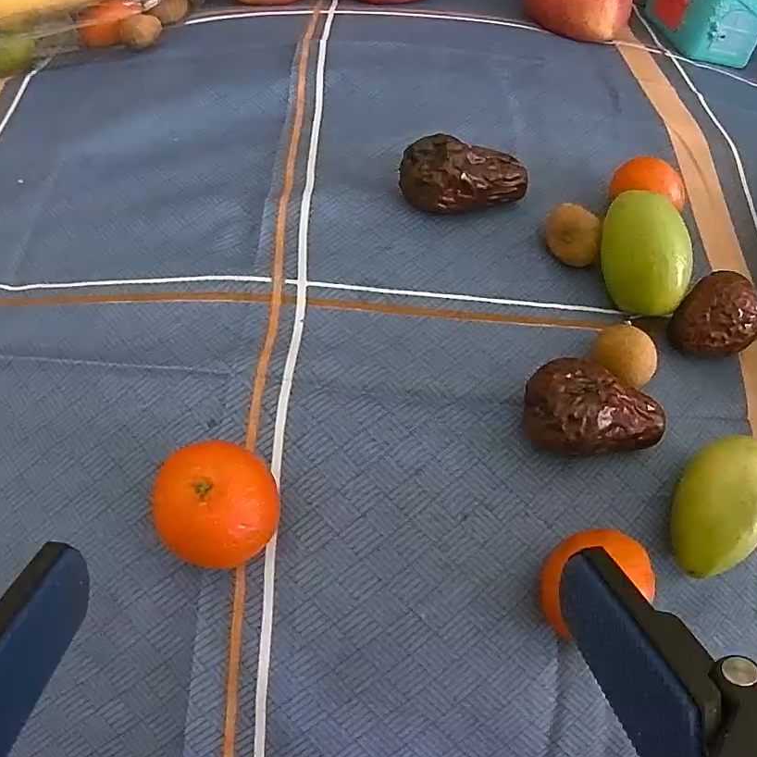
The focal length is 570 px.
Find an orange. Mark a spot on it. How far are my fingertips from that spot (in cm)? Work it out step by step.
Where the fingertips would meet: at (316, 527), depth ≈ 13.1 cm
Orange: at (214, 499), depth ≈ 15.6 cm
Forward = object depth - fingertip depth = 15.6 - 13.1 = 2.5 cm
Right of the fingertips ≈ -2.9 cm
Down from the fingertips ≈ -0.1 cm
Straight-line distance = √(forward² + right² + down²) = √(2.5² + (-2.9)² + (-0.1)²) = 3.8 cm
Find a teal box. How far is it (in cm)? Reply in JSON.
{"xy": [713, 10], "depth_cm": 25.2}
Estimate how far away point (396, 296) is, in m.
0.216
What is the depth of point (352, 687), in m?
0.157
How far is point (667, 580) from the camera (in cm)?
16.3
